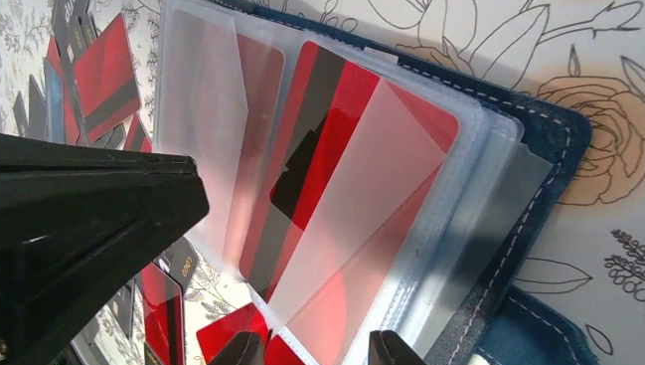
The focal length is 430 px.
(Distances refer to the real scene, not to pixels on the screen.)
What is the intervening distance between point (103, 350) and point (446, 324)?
0.357m

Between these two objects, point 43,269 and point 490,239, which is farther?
point 43,269

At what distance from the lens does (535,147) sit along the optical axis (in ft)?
0.293

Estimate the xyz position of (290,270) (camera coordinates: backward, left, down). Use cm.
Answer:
(-13.6, 1.0, 2.8)

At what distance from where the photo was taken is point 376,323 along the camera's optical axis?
114 millimetres

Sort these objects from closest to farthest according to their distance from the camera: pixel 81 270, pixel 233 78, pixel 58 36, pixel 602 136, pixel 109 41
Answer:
pixel 602 136 < pixel 81 270 < pixel 233 78 < pixel 109 41 < pixel 58 36

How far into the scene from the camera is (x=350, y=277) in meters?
0.118

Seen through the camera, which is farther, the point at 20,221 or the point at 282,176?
the point at 282,176

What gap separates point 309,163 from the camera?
125 millimetres

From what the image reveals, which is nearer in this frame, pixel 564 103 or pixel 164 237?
pixel 564 103

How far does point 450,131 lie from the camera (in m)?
0.092

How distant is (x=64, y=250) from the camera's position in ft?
0.396

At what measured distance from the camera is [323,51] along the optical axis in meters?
0.116

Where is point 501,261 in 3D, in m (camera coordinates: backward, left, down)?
(-0.097, -0.040, 0.018)

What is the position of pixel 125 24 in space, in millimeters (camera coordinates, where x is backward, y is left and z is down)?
(-231, 107, -86)

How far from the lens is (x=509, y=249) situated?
95 mm

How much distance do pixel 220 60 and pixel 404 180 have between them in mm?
85

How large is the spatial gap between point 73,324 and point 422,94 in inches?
4.28

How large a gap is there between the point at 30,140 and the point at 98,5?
18.6 cm

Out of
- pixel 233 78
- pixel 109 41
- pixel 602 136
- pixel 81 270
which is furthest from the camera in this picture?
pixel 109 41

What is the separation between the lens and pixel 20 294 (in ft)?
0.377

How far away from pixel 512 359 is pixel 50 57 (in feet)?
1.265

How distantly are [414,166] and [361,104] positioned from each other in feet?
0.071
